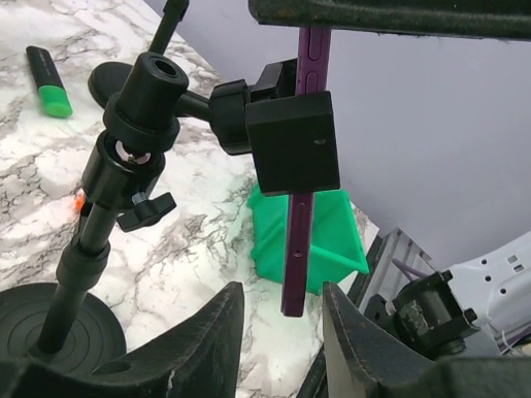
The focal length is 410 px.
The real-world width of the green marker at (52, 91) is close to 2.7 cm.
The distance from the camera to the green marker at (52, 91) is 43.3 cm.
